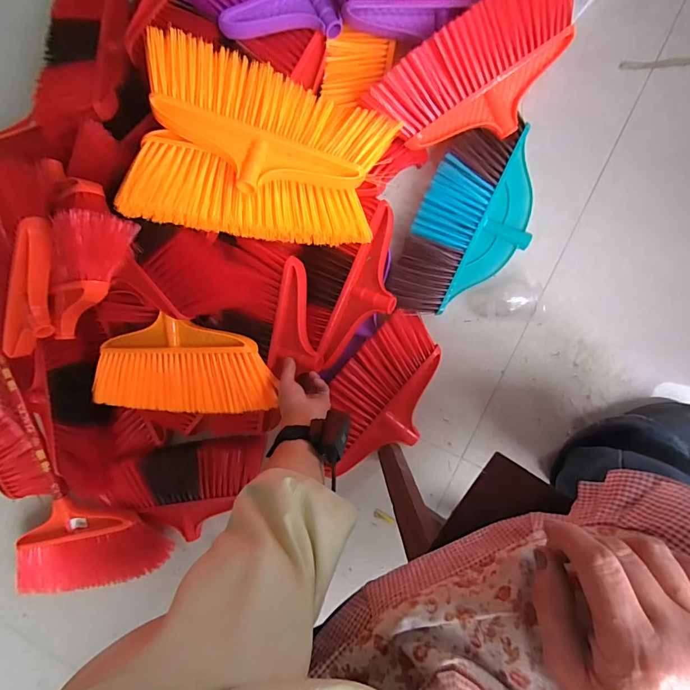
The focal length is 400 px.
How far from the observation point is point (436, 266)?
70.2 cm

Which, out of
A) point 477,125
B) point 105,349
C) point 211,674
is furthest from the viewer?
point 105,349

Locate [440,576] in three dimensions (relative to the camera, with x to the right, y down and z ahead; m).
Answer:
(0.077, 0.187, 0.324)

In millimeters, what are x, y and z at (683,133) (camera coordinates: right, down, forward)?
(590, -368, 699)

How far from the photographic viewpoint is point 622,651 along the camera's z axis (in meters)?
0.197

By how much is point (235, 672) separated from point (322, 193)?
23.16 inches

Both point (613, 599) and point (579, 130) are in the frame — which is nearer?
point (613, 599)

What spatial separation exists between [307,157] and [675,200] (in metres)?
0.647

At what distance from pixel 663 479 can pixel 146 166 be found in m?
0.680

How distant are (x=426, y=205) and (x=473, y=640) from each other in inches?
24.35

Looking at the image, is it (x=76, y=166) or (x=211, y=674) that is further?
(x=76, y=166)

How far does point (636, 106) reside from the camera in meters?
0.695

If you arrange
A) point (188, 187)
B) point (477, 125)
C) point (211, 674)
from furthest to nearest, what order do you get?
point (477, 125), point (188, 187), point (211, 674)

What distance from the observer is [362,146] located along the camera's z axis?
60.8 centimetres

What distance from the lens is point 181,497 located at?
826 mm

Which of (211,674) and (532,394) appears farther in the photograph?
(532,394)

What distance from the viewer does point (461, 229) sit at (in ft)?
2.287

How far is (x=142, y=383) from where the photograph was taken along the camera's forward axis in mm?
724

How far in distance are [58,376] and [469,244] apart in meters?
0.810

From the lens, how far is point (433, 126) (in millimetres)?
634

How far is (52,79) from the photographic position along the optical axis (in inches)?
29.55

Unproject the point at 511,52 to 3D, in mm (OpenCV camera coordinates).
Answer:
(259, -456, 625)

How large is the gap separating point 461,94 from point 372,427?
0.566 m
